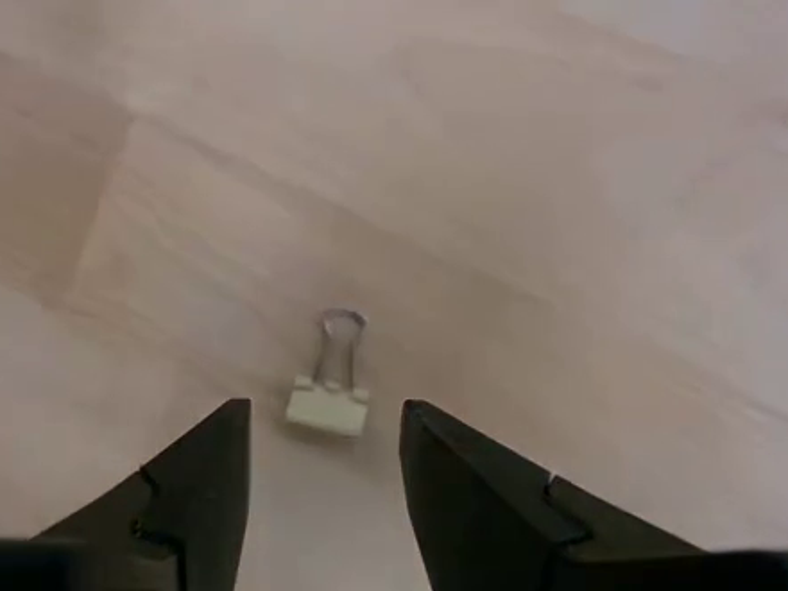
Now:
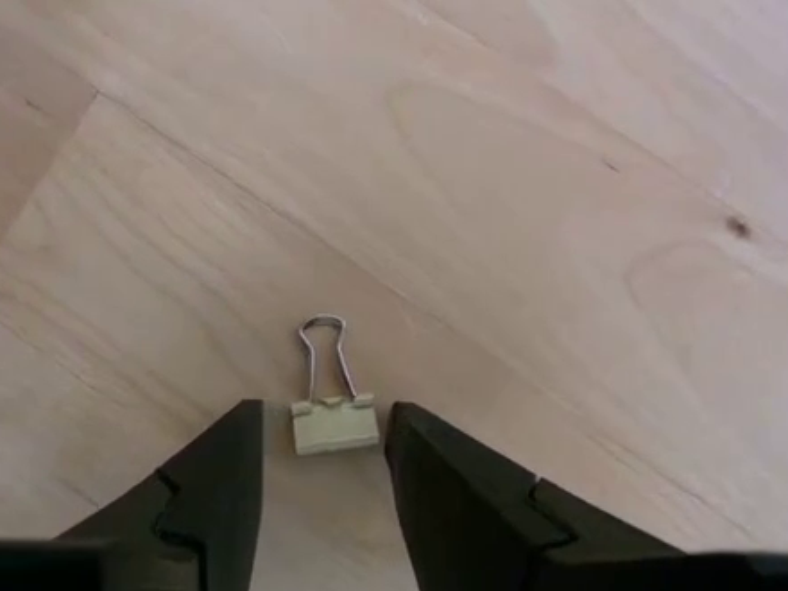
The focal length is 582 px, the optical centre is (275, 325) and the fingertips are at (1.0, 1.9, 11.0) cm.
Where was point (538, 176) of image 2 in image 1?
[566, 111]
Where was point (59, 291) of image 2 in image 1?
[131, 303]
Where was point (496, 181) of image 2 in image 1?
[521, 125]
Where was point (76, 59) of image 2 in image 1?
[106, 87]
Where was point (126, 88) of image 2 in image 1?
[153, 105]
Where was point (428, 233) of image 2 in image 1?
[454, 190]
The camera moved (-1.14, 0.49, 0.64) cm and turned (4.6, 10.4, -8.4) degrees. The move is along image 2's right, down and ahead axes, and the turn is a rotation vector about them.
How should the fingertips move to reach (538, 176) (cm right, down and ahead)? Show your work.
Match in image 1: (566, 111)
Lens distortion: small
With the camera's turn undone = (566, 111) rotated by (-4.6, -10.4, 8.4) degrees = (461, 209)
Disparity in x = 461 - 538 = -77 px
Pixels from centre = 461 - 275 = 186 px
Depth = (focal length · move right - pixels from centre · move ahead) / disparity = (582 · (-1.14) - 186 · 0.64) / (-77) = (-663.48 - 119.04) / (-77) = -782.52 / (-77) = 10.2 cm
Right of the camera = (x - centre x) · depth / focal length = (538 - 275) · 10.2 / 582 = 4.6 cm
Down from the camera = (y - centre y) · depth / focal length = (176 - 325) · 10.2 / 582 = -2.6 cm
From the fingertips = (right, down, depth) - fingertips = (4.6, -2.6, 10.2) - (1.0, 1.9, 11.0) = (3.6, -4.5, -0.8) cm
Would the fingertips close on that exact spot? no
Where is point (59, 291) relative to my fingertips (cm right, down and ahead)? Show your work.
Match in image 1: (131, 303)
Lens distortion: small
With the camera's turn undone = (131, 303) rotated by (-4.6, -10.4, 8.4) degrees = (15, 320)
Disparity in x = 15 - 59 = -44 px
Pixels from centre = 15 - 275 = -260 px
Depth = (focal length · move right - pixels from centre · move ahead) / disparity = (582 · (-1.14) - (-260) · 0.64) / (-44) = (-663.48 - (-166.4)) / (-44) = -497.08 / (-44) = 11.3 cm
Right of the camera = (x - centre x) · depth / focal length = (59 - 275) · 11.3 / 582 = -4.2 cm
Down from the camera = (y - centre y) · depth / focal length = (291 - 325) · 11.3 / 582 = -0.7 cm
From the fingertips = (right, down, depth) - fingertips = (-4.2, -0.7, 11.3) - (1.0, 1.9, 11.0) = (-5.2, -2.6, 0.3) cm
Would the fingertips close on that exact spot? no
